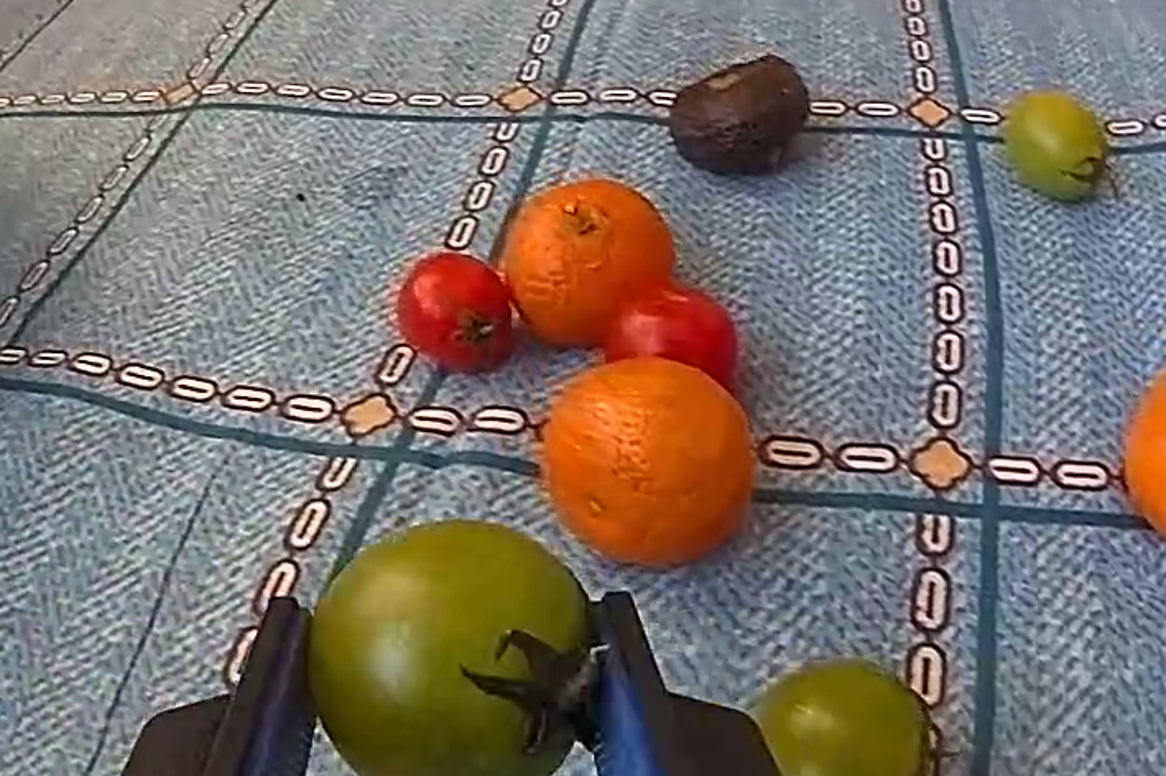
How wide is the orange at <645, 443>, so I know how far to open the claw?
approx. 38 millimeters
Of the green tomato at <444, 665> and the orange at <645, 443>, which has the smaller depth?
the green tomato
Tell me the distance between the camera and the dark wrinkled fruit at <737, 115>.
approx. 247 millimeters
